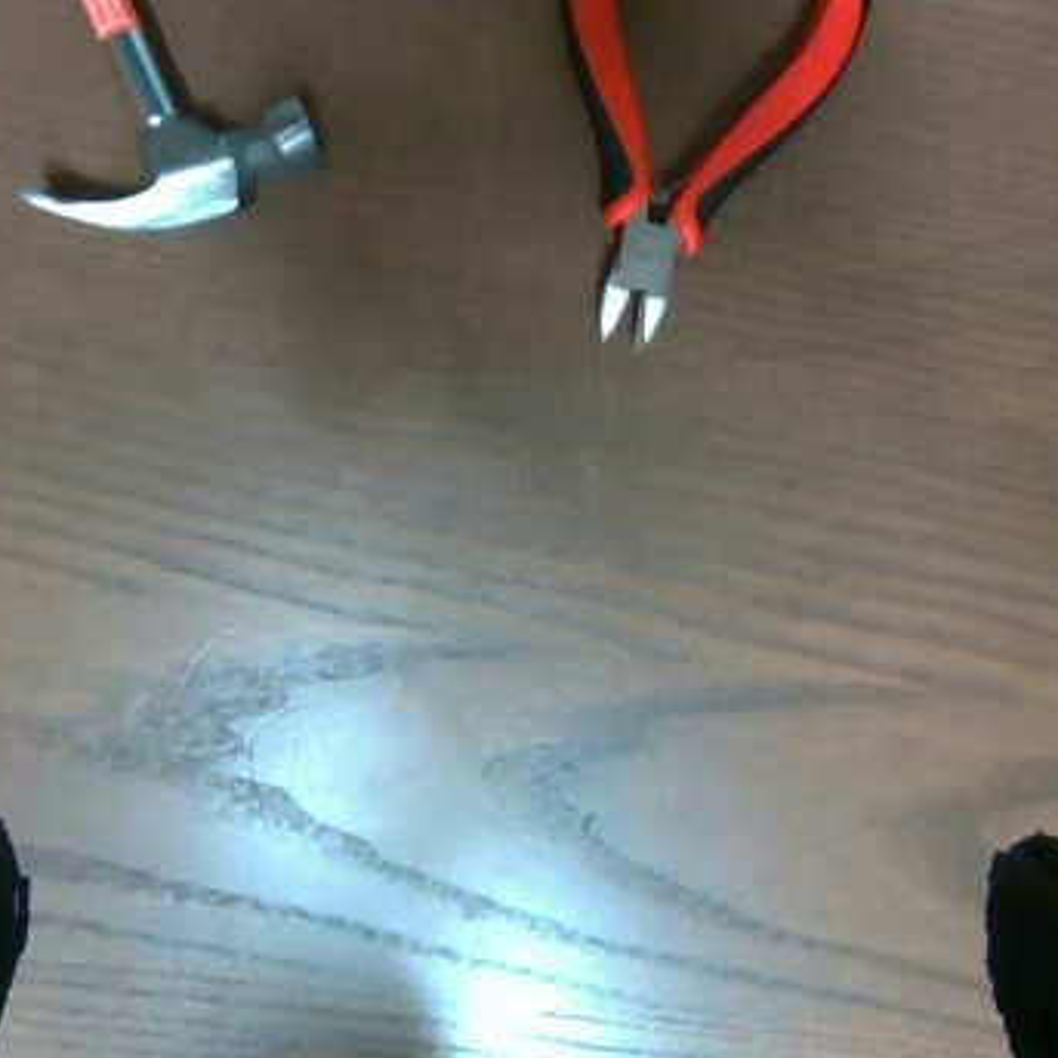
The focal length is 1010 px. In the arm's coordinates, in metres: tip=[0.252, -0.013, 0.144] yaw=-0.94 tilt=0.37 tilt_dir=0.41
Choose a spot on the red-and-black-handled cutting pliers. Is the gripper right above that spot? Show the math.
Red-and-black-handled cutting pliers: at (652, 235)
Going straight down, the gripper lands at: (456, 602)
Gap right in the picture ≈ 0.045 m
Gap up in the picture ≈ 0.089 m
Picture right, in the arm's axes = (cos(yaw), sin(yaw)) = (cos(-0.94), sin(-0.94)) = (0.590, -0.808)
Picture up, in the arm's axes = (-sin(yaw), cos(yaw)) = (0.808, 0.590)
Move = gap right × picture right + gap up × picture up = 0.045 × (0.590, -0.808) + 0.089 × (0.808, 0.590) = (0.098, 0.016) m
Goal = tip + move = (0.252, -0.013) + (0.098, 0.016) = (0.350, 0.003) m
Distance to move = √(0.098² + 0.016²) = 0.099 m
Lined up (within 0.02 m)? 0.099 ≥ 0.02, so no
